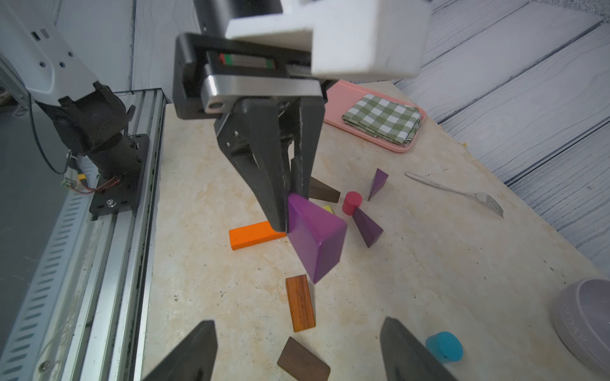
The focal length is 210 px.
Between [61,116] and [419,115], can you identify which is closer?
[61,116]

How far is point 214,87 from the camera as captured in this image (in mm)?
101

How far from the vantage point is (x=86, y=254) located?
0.319 metres

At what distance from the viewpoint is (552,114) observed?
41.4cm

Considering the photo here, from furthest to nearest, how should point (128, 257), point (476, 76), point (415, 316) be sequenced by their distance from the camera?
1. point (476, 76)
2. point (128, 257)
3. point (415, 316)

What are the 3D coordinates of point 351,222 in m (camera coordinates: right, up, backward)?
(0.089, -0.034, -0.380)

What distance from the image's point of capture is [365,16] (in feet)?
0.202

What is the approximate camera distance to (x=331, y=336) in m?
0.275

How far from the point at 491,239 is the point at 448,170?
163 millimetres

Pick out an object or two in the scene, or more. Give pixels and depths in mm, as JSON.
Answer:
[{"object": "pink cylinder", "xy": [351, 202], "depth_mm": 368}, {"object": "dark brown wedge", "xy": [321, 191], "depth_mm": 393}]

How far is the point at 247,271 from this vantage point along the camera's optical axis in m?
0.318

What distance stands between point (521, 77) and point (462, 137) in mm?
143

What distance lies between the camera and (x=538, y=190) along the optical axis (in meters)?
0.437

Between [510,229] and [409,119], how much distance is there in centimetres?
31.6

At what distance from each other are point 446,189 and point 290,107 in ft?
1.423

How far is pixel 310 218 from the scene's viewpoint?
124 mm

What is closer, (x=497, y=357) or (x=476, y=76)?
(x=497, y=357)

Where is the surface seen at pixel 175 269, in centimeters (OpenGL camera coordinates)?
(-18.5, -9.2, -31.5)
